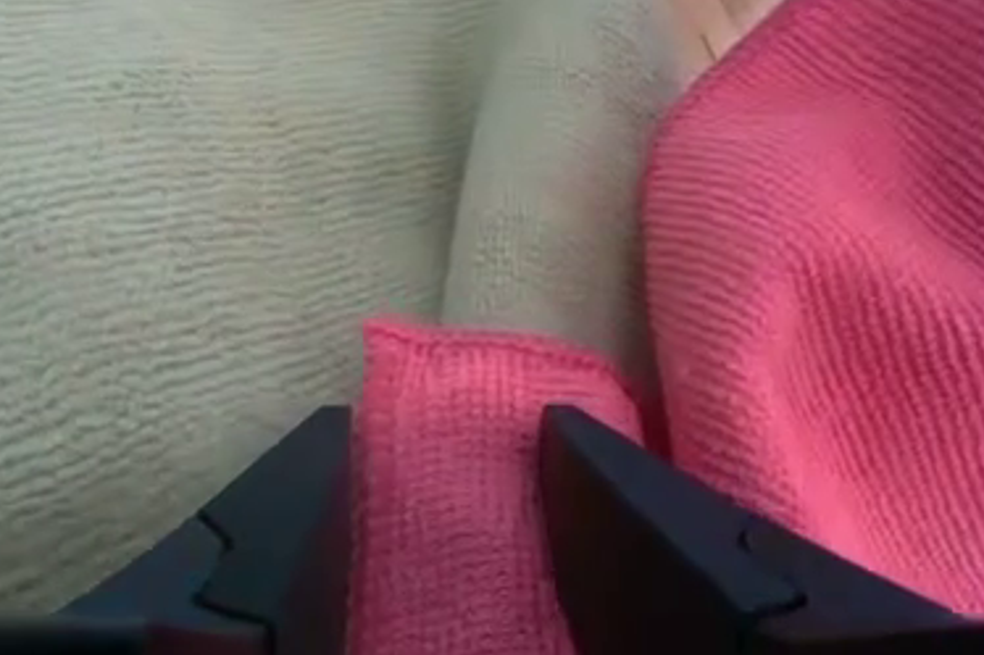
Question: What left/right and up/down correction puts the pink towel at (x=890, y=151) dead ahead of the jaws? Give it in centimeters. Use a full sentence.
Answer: In the wrist camera view, aligning the jaws with the pink towel at (x=890, y=151) takes a move of 6.3cm right and 3.2cm up.

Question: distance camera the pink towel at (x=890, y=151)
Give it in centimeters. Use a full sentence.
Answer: The pink towel at (x=890, y=151) appears at a camera distance of 12.2cm.

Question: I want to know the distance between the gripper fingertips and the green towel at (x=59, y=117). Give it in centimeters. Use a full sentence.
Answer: From the fingertips, the distance to the green towel at (x=59, y=117) comes to 7.6cm.

